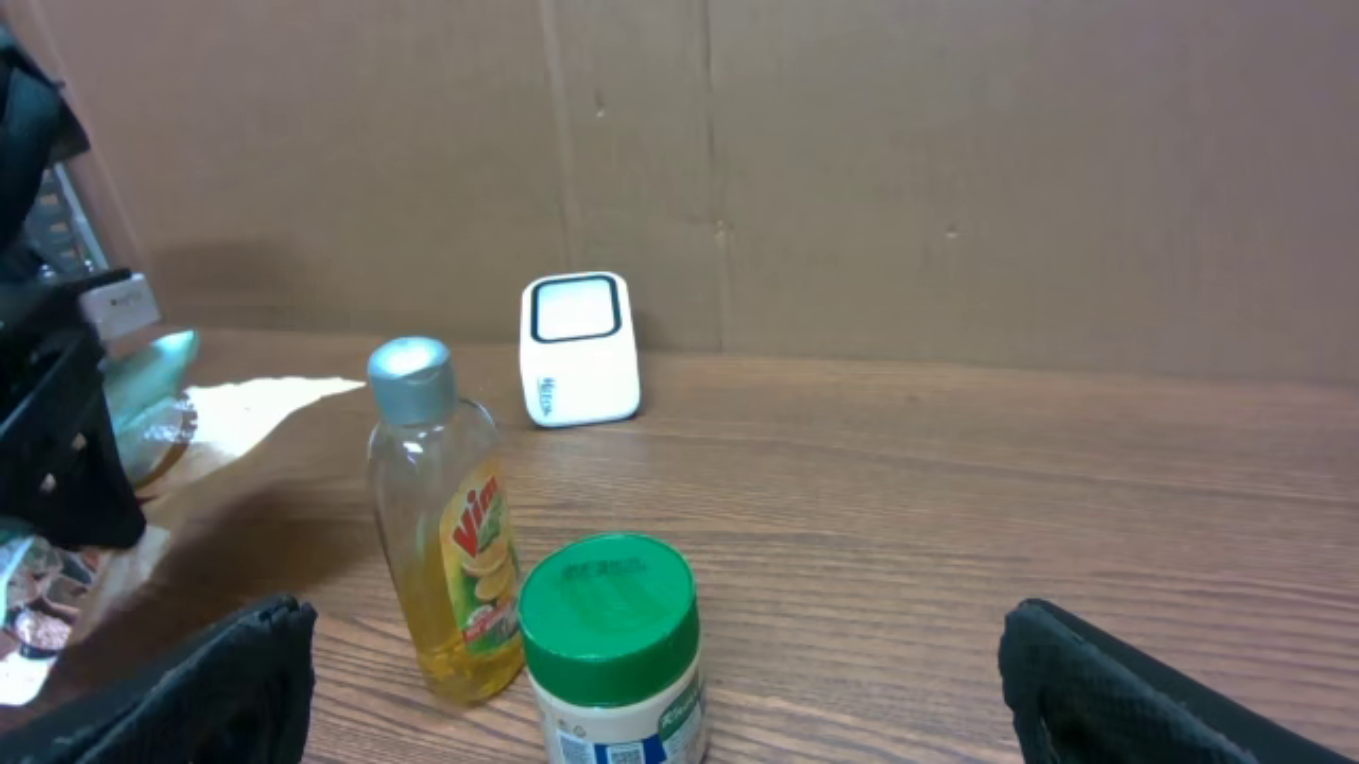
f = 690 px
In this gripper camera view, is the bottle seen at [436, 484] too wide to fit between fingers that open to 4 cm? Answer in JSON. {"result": true}
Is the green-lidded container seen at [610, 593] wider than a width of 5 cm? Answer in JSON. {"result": true}
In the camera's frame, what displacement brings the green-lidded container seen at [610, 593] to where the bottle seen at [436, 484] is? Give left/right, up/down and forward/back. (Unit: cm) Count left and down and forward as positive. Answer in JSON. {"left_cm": 7.1, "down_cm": -3.6, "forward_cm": 2.0}
